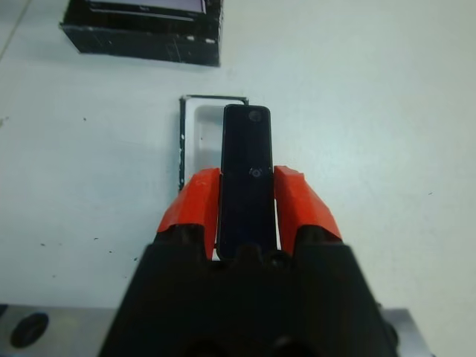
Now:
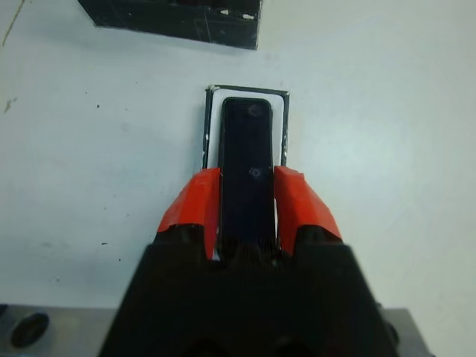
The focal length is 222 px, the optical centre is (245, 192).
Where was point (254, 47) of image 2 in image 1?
[218, 65]
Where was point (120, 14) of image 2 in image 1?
[101, 42]
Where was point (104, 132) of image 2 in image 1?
[91, 141]
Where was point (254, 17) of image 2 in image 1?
[215, 41]
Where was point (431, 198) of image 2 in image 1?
[375, 177]
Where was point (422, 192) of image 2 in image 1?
[367, 173]
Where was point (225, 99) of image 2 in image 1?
[198, 107]
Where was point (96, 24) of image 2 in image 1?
[80, 52]
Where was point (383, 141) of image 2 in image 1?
[331, 134]
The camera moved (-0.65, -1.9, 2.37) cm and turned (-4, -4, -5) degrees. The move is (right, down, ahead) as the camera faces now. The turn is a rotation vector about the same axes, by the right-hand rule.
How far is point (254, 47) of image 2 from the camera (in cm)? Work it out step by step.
Match in image 1: (218, 65)
Lens distortion: small
Without the rotation = (218, 65) rotated by (4, 4, 5) degrees = (245, 43)
Parallax in x = 245 - 254 = -9 px, too small to triangulate
Estimated depth ≈ 15.1 cm
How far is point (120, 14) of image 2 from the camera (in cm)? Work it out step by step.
Match in image 1: (101, 42)
Lens distortion: small
Without the rotation = (101, 42) rotated by (4, 4, 5) degrees = (129, 13)
Parallax in x = 129 - 120 = 9 px, too small to triangulate
Estimated depth ≈ 13.5 cm
